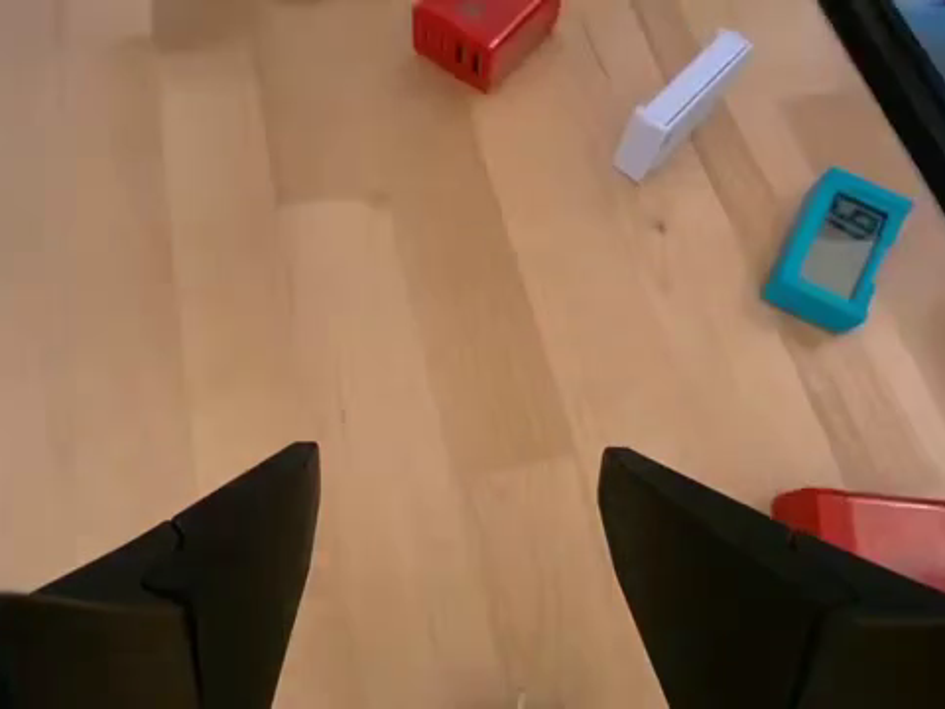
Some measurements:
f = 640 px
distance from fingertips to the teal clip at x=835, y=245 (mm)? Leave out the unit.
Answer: 231
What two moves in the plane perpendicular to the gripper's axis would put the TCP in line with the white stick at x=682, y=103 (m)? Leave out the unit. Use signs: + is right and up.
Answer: +0.103, +0.066
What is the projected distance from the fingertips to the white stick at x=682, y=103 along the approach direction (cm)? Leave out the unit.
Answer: 17.6
